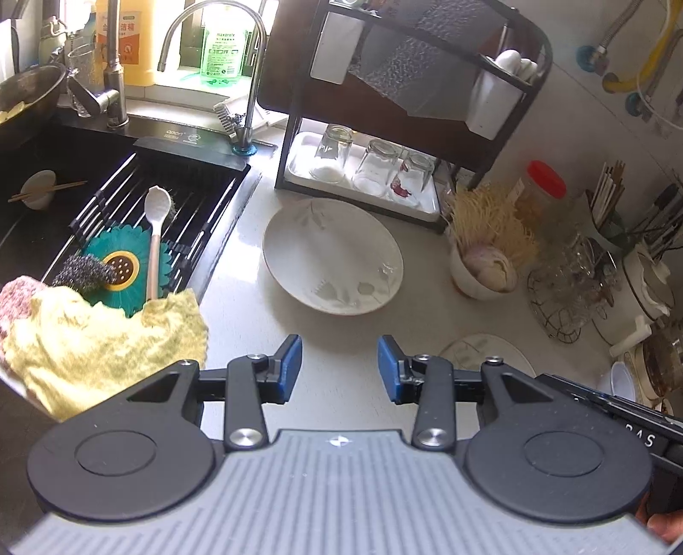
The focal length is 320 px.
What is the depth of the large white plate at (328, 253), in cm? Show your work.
Real span ≈ 18.3 cm
Opposite edges: (267, 226), (399, 287)
Apparent span = √((399 - 267)² + (287 - 226)²) = 145 px
Depth = focal length × real span / apparent span = 320 × 18.3 / 145 = 40.4 cm
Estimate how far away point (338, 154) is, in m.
0.52
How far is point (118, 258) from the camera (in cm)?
41.2
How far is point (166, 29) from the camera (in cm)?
43.5
